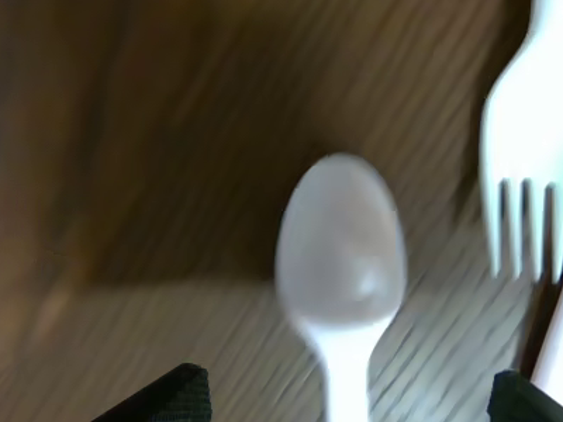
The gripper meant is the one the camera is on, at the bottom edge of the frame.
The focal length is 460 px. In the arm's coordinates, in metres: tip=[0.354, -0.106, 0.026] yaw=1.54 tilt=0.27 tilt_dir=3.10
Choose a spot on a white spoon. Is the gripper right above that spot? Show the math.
White spoon: pixel (341, 260)
Spot straight below the gripper: (346, 341)
Error right in the image ≈ -0.001 m
Error up in the image ≈ 0.023 m
Image right, in the arm's axes = (cos(yaw), sin(yaw)) = (cos(1.54), sin(1.54)) = (0.031, 1.000)
Image up, in the arm's axes = (-sin(yaw), cos(yaw)) = (-1.000, 0.031)
Move = error right × image right + error up × image up = -0.001 × (0.031, 1.000) + 0.023 × (-1.000, 0.031) = (-0.023, 0.000) m
Target = tip + move = (0.354, -0.106) + (-0.023, 0.000) = (0.331, -0.106) m
Distance to move = √((-0.023)² + 0.000²) = 0.023 m
Lined up (within 0.02 m)? 0.023 ≥ 0.02, so no
